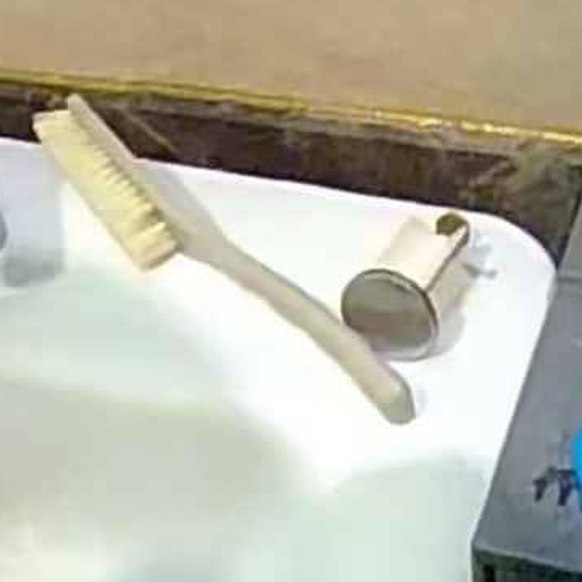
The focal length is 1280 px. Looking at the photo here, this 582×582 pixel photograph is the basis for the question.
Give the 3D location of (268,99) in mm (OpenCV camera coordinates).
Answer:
(-11, -95, 634)

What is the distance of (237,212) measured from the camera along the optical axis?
58.5 centimetres

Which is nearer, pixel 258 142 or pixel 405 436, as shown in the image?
pixel 405 436

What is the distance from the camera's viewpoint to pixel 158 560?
55.6 cm

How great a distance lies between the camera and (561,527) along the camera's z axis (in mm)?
381

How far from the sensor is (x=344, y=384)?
0.493m

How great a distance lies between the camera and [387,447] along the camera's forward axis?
1.557 feet

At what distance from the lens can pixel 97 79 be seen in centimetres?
66.8

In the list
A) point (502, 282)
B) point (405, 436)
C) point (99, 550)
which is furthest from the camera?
point (99, 550)

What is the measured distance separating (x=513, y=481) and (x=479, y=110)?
9.29 inches

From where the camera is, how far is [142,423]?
21.48 inches

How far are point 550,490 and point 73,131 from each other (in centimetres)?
28.9

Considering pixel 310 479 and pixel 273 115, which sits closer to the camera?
pixel 310 479

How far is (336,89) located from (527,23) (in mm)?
108

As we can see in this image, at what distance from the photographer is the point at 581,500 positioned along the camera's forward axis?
1.254 ft

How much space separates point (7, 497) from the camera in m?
0.603

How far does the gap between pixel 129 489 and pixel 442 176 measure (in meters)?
0.205

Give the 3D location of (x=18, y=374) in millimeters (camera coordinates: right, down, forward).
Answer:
(-118, 36, 565)

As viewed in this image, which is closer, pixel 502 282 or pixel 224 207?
pixel 502 282

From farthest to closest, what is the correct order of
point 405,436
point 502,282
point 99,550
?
point 99,550, point 502,282, point 405,436

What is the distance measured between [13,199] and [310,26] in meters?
0.168

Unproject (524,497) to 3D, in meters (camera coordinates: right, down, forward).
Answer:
(0.073, 0.064, 0.393)

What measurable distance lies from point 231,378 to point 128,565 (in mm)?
105
